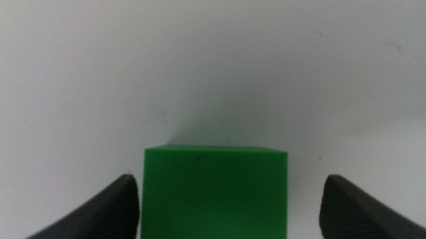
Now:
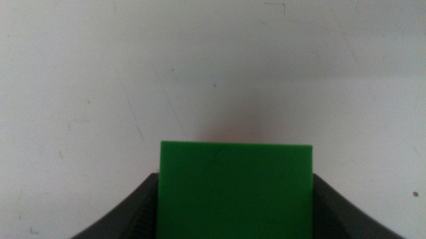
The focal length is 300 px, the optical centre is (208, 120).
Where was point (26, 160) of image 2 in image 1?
out of view
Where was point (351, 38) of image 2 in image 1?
out of view
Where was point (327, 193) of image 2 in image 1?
on the gripper
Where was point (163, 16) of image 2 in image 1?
out of view
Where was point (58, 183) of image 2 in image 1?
out of view
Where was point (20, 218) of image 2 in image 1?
out of view
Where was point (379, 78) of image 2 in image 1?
out of view
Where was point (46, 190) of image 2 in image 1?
out of view
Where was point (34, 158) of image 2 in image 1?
out of view
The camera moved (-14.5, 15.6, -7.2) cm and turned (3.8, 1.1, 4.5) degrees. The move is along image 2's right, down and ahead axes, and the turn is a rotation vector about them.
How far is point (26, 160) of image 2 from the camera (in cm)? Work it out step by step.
Same point in image 1: out of view, so can't triangulate
Estimated depth ≈ 18.9 cm
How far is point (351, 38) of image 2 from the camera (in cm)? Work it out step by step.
Same point in image 1: out of view, so can't triangulate
Estimated depth ≈ 20.8 cm
